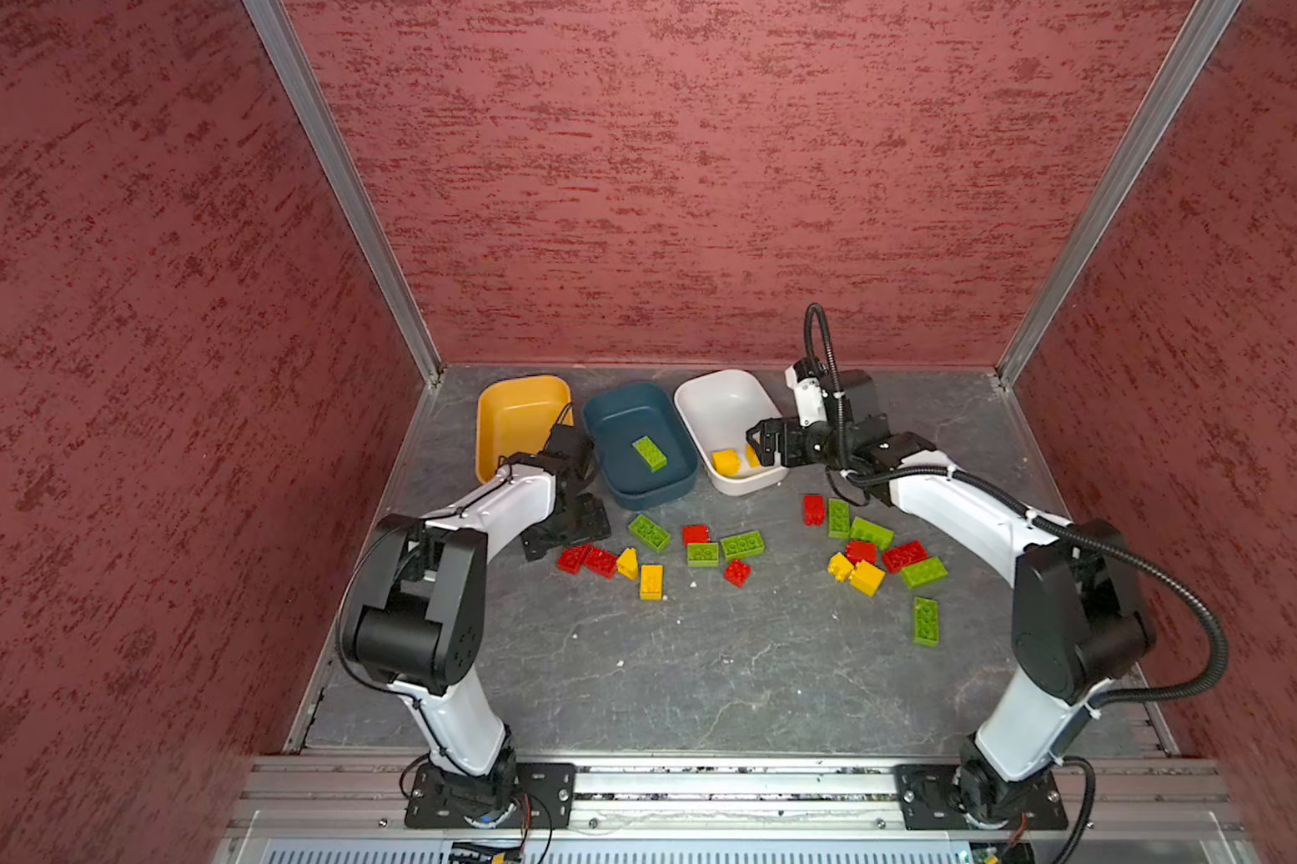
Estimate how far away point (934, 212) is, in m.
0.997
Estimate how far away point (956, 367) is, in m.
1.257
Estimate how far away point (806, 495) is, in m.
1.048
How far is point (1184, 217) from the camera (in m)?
0.835
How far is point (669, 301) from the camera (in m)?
1.140
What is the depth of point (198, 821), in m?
0.688
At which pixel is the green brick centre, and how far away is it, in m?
(750, 544), 0.965 m
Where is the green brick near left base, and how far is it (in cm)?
(656, 460), 107.3 cm
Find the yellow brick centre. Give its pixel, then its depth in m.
(726, 462), 1.056 m
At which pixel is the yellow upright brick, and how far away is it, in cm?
(651, 577), 94.0 cm
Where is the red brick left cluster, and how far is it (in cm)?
(601, 564), 94.6 cm
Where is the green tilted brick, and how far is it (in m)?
(642, 526), 0.985 m
